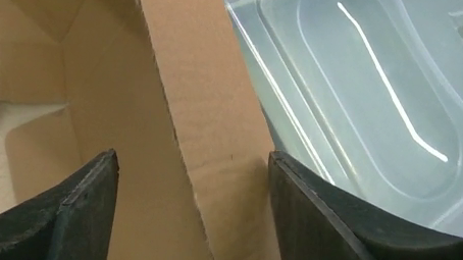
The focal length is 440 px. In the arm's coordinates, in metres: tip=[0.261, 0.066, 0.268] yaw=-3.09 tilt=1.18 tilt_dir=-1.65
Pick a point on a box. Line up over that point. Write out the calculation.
Box: at (430, 21)
Going straight down, the gripper lands at: (194, 144)
Offset right in the picture ≈ 0.163 m
Offset up in the picture ≈ 0.090 m
Picture right, in the arm's axes = (cos(yaw), sin(yaw)) = (cos(-3.09), sin(-3.09)) = (-0.999, -0.052)
Picture up, in the arm's axes = (-sin(yaw), cos(yaw)) = (0.052, -0.999)
Move = offset right × picture right + offset up × picture up = 0.163 × (-0.999, -0.052) + 0.090 × (0.052, -0.999) = (-0.158, -0.098) m
New position = tip + move = (0.261, 0.066) + (-0.158, -0.098) = (0.103, -0.032) m
Distance to move = √((-0.158)² + (-0.098)²) = 0.186 m
Lined up to begin with (within 0.02 m)? 0.186 ≥ 0.02, so no
